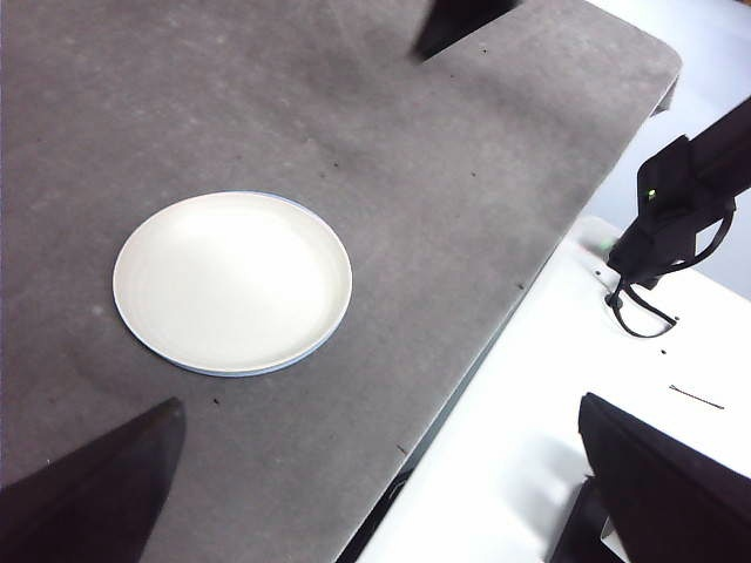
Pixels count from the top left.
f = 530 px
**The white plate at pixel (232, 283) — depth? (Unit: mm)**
503 mm

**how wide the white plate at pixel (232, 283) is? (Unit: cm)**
21.3 cm

